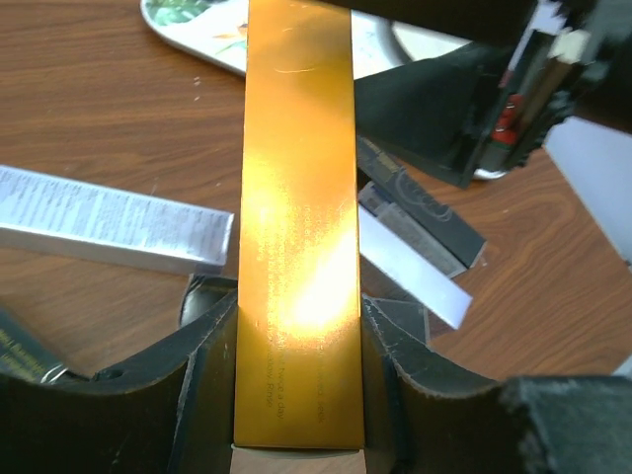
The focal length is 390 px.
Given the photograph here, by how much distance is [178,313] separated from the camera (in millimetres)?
291

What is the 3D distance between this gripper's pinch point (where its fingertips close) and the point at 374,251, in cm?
18.2

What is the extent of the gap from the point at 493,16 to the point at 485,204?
397 mm

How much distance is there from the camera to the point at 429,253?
0.363m

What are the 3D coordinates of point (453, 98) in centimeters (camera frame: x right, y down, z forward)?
(6.1, -6.6, 17.7)

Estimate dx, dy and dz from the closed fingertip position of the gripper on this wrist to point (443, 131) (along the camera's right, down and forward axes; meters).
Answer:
(0.064, -0.074, 0.027)

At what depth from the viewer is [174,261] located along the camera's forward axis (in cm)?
27.8

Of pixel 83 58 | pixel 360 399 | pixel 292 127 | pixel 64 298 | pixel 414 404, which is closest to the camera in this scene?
pixel 414 404

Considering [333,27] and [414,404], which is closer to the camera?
[414,404]

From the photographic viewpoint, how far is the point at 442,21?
9.7cm

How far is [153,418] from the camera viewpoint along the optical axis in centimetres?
6.2

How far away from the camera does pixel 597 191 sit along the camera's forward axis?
0.555m

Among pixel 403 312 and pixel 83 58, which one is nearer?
pixel 403 312

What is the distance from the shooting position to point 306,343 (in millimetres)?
117

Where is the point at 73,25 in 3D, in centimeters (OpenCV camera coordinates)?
(-23.6, -20.4, 36.0)

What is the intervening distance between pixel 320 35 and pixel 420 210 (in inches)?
9.28

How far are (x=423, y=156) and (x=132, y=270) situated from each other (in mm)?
232

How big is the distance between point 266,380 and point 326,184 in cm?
6.5

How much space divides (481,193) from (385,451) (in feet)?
1.418

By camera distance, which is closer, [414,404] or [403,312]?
[414,404]

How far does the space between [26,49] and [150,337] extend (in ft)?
0.915

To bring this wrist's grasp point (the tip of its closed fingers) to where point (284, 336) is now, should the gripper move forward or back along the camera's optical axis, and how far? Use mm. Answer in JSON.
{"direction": "back", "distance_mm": 31}

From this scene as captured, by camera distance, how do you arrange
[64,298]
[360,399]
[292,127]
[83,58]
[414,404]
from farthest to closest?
1. [83,58]
2. [64,298]
3. [292,127]
4. [360,399]
5. [414,404]

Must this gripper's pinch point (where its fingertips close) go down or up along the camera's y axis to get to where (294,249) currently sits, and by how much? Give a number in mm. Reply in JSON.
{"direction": "up", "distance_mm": 22}

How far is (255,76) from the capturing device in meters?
0.137

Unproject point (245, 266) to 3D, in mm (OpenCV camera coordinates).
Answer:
(-24, 8, 123)

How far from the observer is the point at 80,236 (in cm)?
25.3
